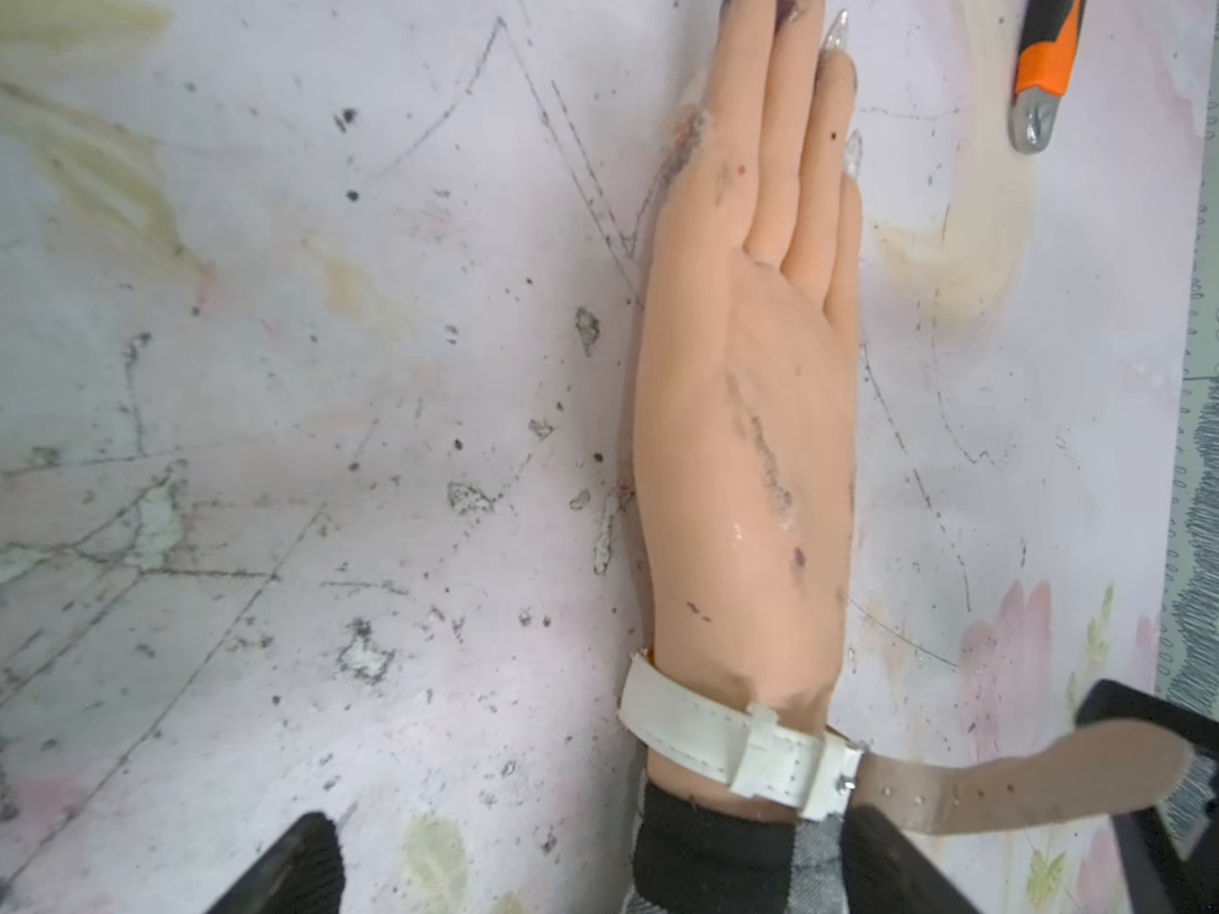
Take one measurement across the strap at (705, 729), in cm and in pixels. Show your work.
True span: about 5.7 cm
Opposite edges: (623, 695), (851, 791)
Span in the image = sqrt((851 - 623)^2 + (791 - 695)^2) = 247 px
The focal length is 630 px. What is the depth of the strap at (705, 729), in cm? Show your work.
Depth = focal length * true span / span in the image = 630 * 5.7 / 247 = 14.5 cm
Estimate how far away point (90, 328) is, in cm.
10.2
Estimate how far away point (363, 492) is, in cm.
12.9
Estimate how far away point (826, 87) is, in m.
0.175
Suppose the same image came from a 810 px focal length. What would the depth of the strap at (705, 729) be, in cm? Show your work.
Depth = focal length * true span / span in the image = 810 * 5.7 / 247 = 18.7 cm
